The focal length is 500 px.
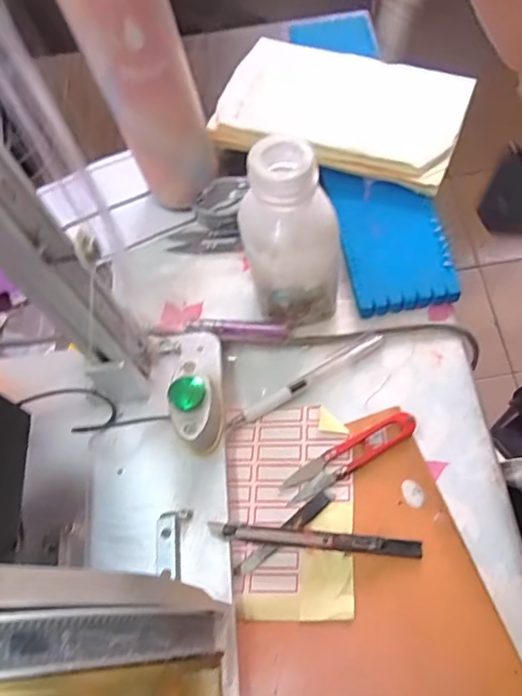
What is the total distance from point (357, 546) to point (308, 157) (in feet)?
0.769

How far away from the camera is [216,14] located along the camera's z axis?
69.99 inches

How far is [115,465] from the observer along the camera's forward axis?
34.9cm

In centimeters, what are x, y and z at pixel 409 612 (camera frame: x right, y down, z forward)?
(9.2, 16.5, 27.0)

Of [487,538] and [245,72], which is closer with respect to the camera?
[487,538]

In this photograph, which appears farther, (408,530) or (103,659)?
(408,530)

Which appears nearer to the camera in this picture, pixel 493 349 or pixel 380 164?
pixel 380 164

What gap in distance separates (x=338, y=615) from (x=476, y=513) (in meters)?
0.114

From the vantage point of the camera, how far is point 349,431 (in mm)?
342

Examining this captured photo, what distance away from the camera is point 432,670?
0.250 m

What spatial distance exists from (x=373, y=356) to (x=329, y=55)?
319 millimetres

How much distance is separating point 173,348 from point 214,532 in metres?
0.143

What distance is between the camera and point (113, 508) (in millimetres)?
329

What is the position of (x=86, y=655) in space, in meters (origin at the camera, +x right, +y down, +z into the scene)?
(-0.046, 0.083, 0.127)

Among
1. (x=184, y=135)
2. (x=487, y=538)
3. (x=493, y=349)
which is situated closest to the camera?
(x=487, y=538)

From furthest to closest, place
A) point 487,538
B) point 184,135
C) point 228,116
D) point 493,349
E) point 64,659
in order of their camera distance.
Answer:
point 493,349
point 228,116
point 184,135
point 487,538
point 64,659

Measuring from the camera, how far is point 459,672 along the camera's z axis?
246 millimetres

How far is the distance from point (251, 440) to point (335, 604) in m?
0.128

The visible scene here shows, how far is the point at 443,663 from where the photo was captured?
0.822ft

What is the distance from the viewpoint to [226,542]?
0.302 meters

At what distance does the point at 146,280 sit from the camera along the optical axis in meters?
0.462

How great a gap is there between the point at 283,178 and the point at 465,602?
27.4 cm

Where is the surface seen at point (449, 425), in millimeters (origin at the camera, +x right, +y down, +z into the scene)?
(135, 58, 333)
